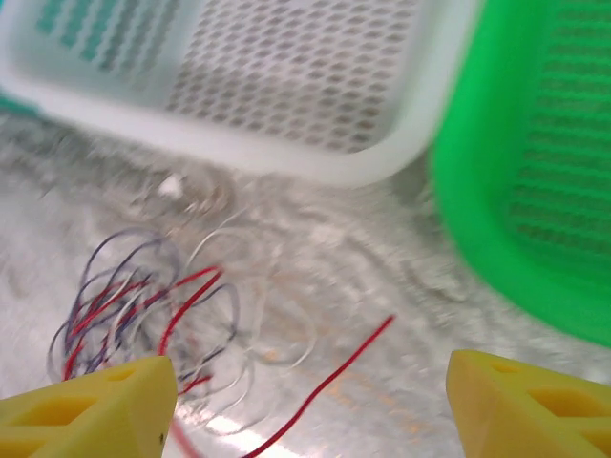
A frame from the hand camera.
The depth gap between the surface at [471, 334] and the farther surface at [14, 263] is 10.5 cm.
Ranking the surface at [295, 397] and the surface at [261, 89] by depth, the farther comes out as the surface at [261, 89].
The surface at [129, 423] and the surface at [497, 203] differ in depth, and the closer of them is the surface at [129, 423].
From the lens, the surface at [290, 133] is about 26.7 cm away.
